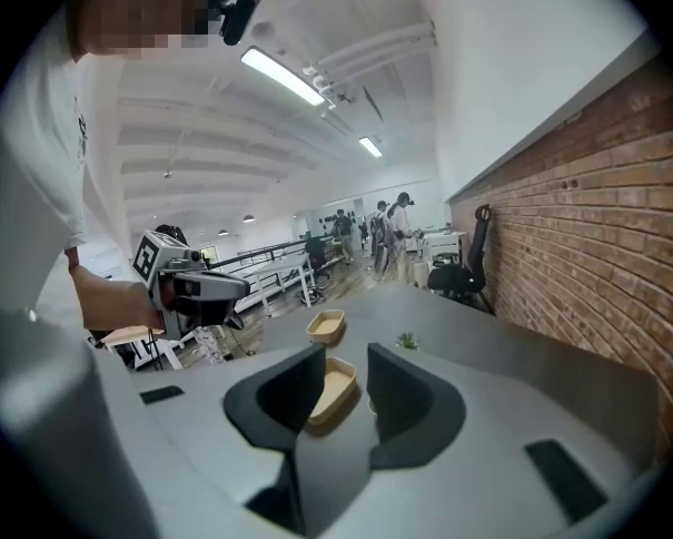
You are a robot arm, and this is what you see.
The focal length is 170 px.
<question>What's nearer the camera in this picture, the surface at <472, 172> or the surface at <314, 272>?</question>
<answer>the surface at <472, 172></answer>
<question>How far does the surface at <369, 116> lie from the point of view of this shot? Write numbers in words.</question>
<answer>two hundred thirty-seven centimetres</answer>
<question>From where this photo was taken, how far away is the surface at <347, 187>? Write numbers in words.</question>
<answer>four hundred seventy-two centimetres</answer>
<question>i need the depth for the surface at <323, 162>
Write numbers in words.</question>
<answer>four hundred sixty-eight centimetres</answer>
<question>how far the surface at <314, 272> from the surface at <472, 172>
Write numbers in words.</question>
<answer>three hundred sixty-three centimetres</answer>
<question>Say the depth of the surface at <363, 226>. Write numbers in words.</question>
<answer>four hundred eighty-one centimetres</answer>
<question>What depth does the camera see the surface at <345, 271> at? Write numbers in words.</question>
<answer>four hundred forty-four centimetres</answer>
